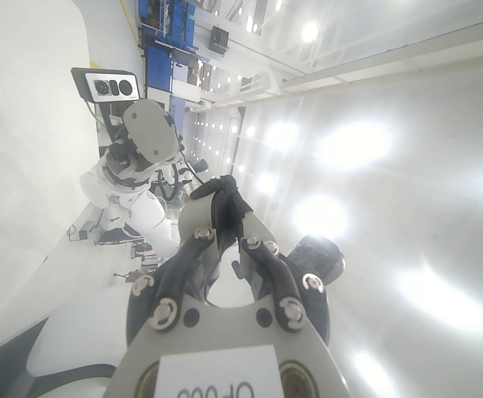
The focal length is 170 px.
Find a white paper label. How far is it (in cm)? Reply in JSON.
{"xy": [216, 371], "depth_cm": 4.8}
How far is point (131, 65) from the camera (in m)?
3.819
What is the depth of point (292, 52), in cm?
472.5
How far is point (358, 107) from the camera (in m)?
3.847
